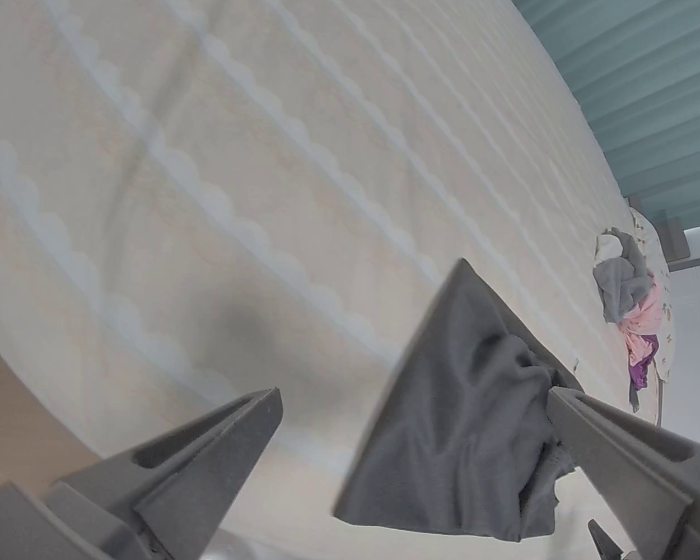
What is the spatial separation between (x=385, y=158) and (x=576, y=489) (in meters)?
0.541

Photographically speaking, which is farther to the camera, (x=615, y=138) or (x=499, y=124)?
(x=615, y=138)

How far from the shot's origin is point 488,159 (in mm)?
305

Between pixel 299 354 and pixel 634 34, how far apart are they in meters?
1.709

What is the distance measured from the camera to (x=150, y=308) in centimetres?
13.4

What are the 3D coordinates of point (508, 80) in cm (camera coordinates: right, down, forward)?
(27.8, -37.1, 40.6)

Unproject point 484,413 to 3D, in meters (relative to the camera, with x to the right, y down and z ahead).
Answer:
(0.100, 0.106, 0.199)

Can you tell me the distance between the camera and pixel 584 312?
391 mm

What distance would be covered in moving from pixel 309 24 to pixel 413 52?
134mm

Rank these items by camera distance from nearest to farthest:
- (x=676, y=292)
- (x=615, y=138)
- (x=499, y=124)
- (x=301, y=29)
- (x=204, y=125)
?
1. (x=204, y=125)
2. (x=301, y=29)
3. (x=499, y=124)
4. (x=676, y=292)
5. (x=615, y=138)

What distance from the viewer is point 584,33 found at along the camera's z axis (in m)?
0.743

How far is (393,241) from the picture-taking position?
214 mm

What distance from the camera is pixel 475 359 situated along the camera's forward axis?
21.3 centimetres

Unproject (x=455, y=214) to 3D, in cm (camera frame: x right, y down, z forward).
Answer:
(9.8, -6.1, 25.5)

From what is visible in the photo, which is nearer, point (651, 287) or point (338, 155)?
point (338, 155)

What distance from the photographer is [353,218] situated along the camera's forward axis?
20.0 centimetres

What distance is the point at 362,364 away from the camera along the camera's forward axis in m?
0.185

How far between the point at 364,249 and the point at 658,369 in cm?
137.9

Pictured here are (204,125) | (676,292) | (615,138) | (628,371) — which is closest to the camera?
(204,125)

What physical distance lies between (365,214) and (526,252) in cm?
23.3

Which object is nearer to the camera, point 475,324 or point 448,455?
point 448,455

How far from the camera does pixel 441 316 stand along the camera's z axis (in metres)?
0.210

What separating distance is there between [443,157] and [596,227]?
1.814ft
